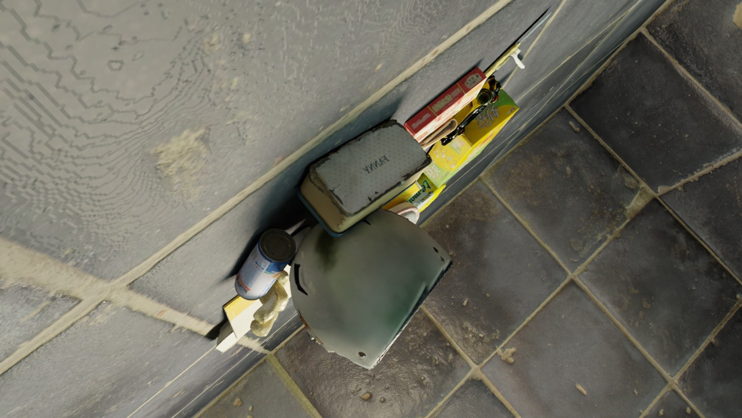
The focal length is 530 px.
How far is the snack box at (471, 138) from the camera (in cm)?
115.3
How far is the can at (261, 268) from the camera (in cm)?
77.5
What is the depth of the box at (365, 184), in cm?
68.2
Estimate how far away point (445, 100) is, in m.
0.832
